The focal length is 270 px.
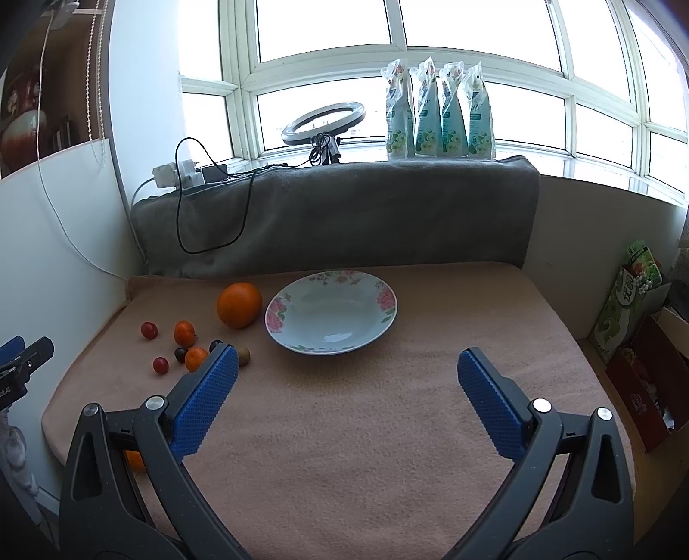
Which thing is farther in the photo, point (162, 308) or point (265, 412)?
point (162, 308)

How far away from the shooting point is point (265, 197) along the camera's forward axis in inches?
16.20

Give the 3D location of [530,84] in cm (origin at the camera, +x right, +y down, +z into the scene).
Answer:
(84.9, -86.5, 75.6)

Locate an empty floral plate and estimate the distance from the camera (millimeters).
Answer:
(331,317), 376 millimeters

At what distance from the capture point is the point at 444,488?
156mm

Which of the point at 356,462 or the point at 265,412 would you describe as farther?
the point at 265,412

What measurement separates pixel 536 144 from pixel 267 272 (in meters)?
1.331

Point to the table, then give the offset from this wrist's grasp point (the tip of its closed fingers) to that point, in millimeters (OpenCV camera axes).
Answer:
(387, 452), offset (36, 126, 67)

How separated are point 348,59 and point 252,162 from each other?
0.627 meters

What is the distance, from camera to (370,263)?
462 millimetres

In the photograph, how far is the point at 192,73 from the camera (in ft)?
2.215

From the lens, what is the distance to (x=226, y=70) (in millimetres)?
841

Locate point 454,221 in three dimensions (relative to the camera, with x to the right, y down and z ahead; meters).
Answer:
(0.178, -0.084, 0.404)

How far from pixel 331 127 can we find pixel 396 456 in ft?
2.148

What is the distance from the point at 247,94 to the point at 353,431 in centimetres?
128.3

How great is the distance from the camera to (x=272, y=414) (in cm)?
24.6

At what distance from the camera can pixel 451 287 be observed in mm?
401

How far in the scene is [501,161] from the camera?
1.212ft

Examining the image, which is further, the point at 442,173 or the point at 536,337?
the point at 442,173
